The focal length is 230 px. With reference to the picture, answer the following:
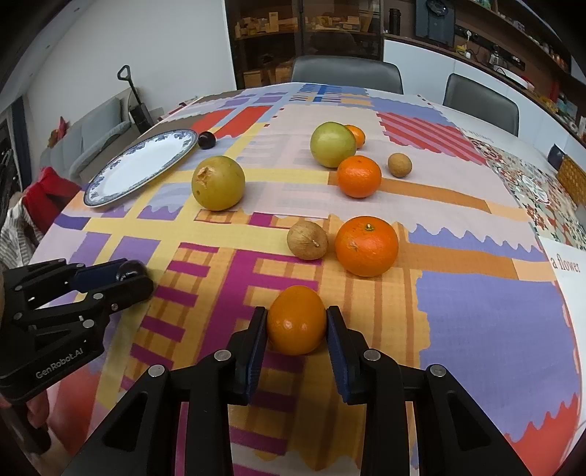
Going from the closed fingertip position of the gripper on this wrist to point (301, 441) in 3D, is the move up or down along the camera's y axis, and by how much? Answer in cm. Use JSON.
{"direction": "down", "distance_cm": 6.2}

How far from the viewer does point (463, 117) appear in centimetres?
42.9

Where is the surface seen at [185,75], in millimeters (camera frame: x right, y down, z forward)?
(-880, -1409, 1214)

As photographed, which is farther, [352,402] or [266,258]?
[266,258]

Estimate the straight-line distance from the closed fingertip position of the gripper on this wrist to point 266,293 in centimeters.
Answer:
2.7

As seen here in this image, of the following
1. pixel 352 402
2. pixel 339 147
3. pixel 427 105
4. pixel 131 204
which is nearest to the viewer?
pixel 352 402

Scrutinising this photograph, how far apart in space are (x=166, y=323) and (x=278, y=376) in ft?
0.276

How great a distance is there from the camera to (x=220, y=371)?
0.216ft

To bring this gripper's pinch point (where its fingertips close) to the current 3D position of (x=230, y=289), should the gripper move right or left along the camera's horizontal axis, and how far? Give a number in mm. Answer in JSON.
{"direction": "left", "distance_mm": 46}

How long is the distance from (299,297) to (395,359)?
0.069m

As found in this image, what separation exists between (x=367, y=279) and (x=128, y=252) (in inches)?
8.28

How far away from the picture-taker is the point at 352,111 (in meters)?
0.363

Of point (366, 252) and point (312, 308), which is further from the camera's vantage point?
point (366, 252)

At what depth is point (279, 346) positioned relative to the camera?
0.101 meters

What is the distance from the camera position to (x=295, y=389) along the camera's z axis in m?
0.107

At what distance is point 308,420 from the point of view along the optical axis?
0.312ft

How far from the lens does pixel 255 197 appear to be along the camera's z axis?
8.01 inches

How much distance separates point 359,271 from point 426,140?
294 mm

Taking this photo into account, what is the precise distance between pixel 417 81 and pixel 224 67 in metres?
1.314

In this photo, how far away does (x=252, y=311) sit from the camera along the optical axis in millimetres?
136

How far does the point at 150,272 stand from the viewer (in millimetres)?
158

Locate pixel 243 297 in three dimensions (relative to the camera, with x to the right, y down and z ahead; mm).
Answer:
(-35, 29, 142)

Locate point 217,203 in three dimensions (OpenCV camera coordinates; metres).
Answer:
(-0.066, -0.041, 0.177)

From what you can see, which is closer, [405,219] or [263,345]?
[263,345]

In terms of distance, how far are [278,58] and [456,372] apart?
1.578 m

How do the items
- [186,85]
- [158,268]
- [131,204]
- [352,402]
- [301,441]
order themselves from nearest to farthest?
[352,402]
[301,441]
[158,268]
[131,204]
[186,85]

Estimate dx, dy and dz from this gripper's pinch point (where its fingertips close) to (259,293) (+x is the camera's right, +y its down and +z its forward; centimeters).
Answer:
(-2.5, -1.0, 1.5)
